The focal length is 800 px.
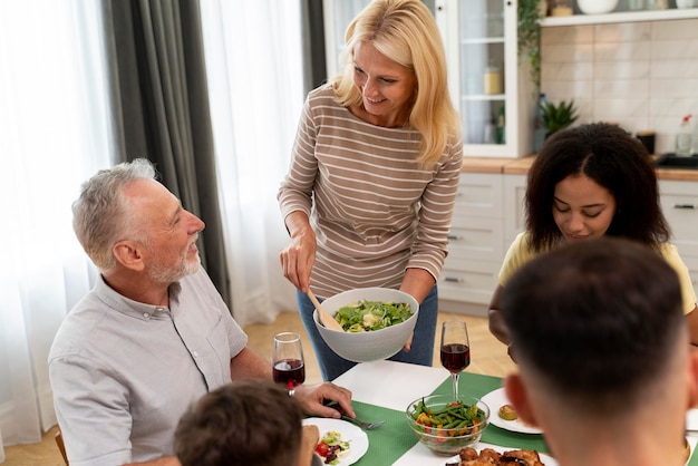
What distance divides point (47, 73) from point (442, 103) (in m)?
1.86

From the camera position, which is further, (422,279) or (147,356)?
(422,279)

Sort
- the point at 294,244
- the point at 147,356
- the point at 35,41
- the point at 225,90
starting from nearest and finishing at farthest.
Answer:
the point at 147,356
the point at 294,244
the point at 35,41
the point at 225,90

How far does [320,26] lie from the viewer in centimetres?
473

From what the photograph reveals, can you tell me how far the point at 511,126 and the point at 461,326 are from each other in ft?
9.23

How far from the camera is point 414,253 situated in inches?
89.4

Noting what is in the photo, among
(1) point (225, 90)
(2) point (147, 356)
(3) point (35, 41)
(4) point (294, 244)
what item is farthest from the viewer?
(1) point (225, 90)

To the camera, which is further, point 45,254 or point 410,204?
point 45,254

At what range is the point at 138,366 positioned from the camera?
1.69 m

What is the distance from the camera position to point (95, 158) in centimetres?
348

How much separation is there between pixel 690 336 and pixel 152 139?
255 centimetres

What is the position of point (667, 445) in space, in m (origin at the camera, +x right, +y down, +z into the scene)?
(0.31, 0.20, 0.77)

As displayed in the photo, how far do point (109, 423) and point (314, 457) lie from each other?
47 centimetres

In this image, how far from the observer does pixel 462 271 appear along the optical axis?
14.8 feet

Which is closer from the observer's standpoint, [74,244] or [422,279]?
[422,279]

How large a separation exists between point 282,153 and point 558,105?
5.29 ft

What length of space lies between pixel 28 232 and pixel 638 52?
3.24 meters

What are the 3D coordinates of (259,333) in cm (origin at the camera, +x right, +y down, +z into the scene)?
(-50, 56, 447)

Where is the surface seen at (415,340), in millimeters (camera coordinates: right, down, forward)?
(187, 304, 2264)

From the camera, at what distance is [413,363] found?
2219mm

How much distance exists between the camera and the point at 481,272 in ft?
14.6

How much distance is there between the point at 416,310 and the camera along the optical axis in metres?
1.93

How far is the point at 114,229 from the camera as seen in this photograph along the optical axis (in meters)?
1.73
